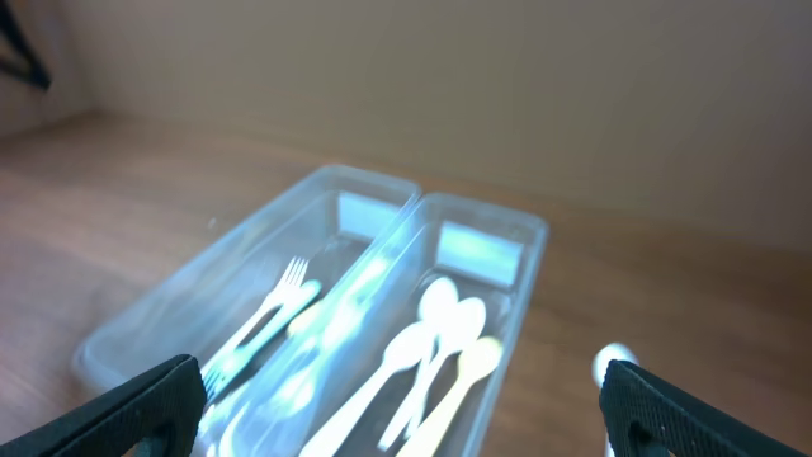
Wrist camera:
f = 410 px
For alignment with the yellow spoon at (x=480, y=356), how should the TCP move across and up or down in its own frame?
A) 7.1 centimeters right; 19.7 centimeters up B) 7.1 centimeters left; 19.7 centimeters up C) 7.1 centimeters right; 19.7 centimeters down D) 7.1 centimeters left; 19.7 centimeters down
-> C
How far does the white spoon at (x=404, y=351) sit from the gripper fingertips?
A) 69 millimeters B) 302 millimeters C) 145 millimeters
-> B
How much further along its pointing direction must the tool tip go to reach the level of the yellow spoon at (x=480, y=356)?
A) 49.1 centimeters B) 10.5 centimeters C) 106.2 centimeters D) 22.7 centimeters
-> D
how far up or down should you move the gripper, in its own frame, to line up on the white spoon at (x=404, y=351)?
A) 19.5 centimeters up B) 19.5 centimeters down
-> B
